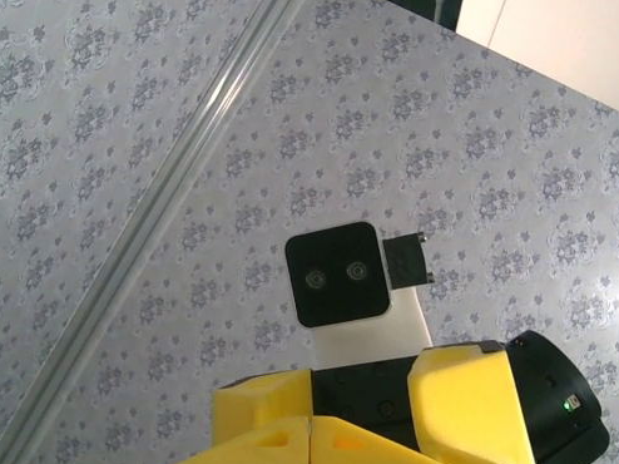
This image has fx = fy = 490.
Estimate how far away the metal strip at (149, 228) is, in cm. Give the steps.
Actual size ≈ 4.5 cm
Endpoints: (132, 218), (159, 234)
Size in pixels = √((159 − 132)² + (234 − 218)²) = 31 px
Distance from the camera = focal length × actual size ÷ size in pixels = 490 × 4.5 ÷ 31 = 71.1 cm
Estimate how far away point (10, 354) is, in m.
0.65
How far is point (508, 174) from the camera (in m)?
0.67
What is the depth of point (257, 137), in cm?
73.9
